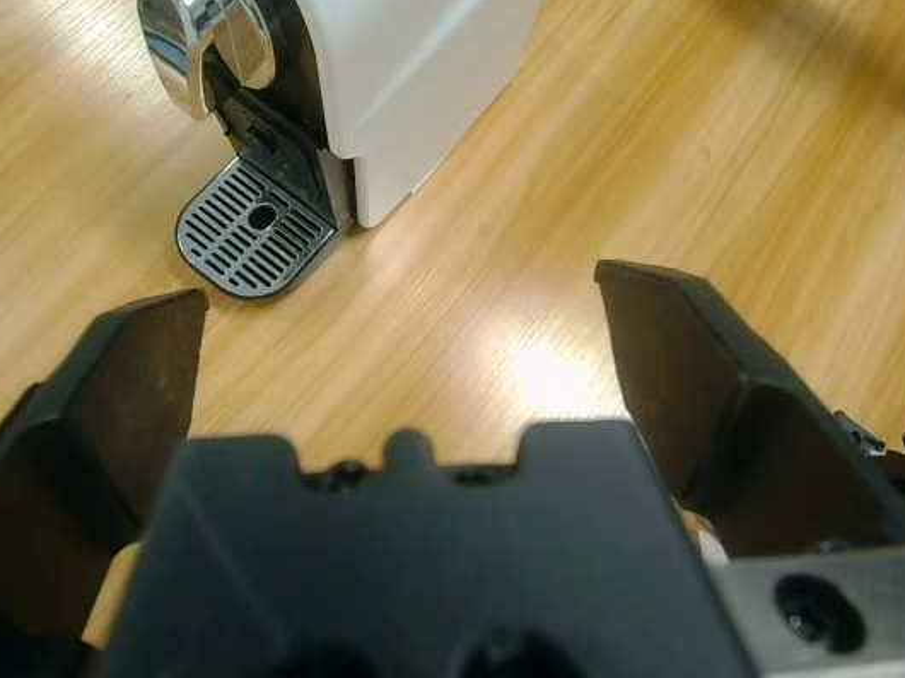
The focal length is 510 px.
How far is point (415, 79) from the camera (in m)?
0.24
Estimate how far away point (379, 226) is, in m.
0.36
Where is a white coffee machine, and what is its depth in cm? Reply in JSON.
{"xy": [345, 23], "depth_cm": 17.5}
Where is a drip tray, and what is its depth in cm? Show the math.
Position in the image: (248, 234)
Endpoints: (196, 195), (297, 274)
Size in the image = √((297 - 196)² + (274 - 195)²) = 128 px
Physical size ≈ 8.3 cm
Depth = focal length · physical size / size in the image = 510 · 8.3 / 128 = 33.1 cm
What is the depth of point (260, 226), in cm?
32.5
